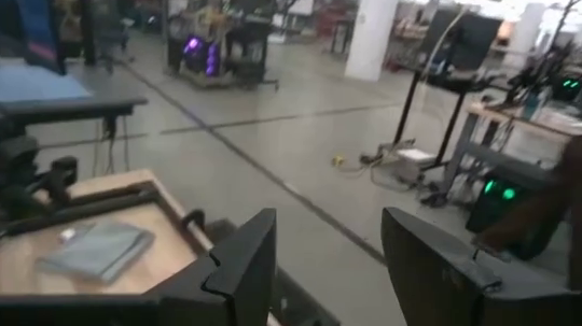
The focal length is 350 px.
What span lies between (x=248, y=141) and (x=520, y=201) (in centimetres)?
231.8

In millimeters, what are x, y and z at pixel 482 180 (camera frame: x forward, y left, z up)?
(2784, -1547, -140)

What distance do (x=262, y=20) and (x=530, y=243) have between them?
157.20 inches

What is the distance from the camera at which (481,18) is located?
108.47 inches

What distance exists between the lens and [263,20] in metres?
4.729

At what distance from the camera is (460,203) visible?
2944 millimetres

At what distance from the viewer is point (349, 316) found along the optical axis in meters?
1.714

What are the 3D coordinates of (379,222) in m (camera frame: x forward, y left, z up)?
(2.522, -0.645, -0.430)

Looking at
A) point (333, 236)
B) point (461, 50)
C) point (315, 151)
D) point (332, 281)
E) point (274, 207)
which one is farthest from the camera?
point (315, 151)

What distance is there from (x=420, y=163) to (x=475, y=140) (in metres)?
0.574

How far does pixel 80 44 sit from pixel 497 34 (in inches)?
113.58

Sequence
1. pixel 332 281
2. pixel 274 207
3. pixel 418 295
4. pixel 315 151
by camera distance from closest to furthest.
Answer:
pixel 418 295
pixel 332 281
pixel 274 207
pixel 315 151

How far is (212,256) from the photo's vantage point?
0.072 metres

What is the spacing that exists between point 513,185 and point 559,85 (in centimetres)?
95.8

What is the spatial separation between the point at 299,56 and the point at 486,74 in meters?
3.709

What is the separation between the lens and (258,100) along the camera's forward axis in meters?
4.619

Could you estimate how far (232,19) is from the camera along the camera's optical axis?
15.054ft

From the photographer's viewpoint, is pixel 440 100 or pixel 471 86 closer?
pixel 471 86

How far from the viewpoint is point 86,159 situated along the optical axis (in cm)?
260.6

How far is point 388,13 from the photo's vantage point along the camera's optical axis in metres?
5.080

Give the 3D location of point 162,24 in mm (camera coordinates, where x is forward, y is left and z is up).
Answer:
(5156, 1905, 2057)

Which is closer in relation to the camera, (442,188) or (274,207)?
(274,207)
